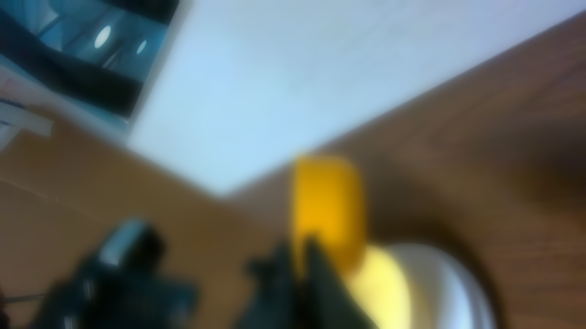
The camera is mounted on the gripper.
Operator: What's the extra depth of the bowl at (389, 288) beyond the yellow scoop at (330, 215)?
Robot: The gap is 5.5 in.
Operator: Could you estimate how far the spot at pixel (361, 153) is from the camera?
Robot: I'd estimate 20.3 in.
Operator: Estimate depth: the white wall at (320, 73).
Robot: It's roughly 19.2 in from the lens.
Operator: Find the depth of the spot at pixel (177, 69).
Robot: Maybe 23.0 in.
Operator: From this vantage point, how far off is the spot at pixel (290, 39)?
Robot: About 17.9 in from the camera.
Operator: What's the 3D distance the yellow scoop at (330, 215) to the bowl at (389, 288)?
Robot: Looks like 7.0 in.
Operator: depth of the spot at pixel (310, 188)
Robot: Looks like 4.8 in.
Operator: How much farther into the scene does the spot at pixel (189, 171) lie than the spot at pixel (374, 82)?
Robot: By about 18.6 in.
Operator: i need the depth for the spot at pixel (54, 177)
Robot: The camera is 31.6 in from the spot at pixel (54, 177).
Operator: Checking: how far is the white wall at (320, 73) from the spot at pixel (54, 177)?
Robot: About 30.9 in.
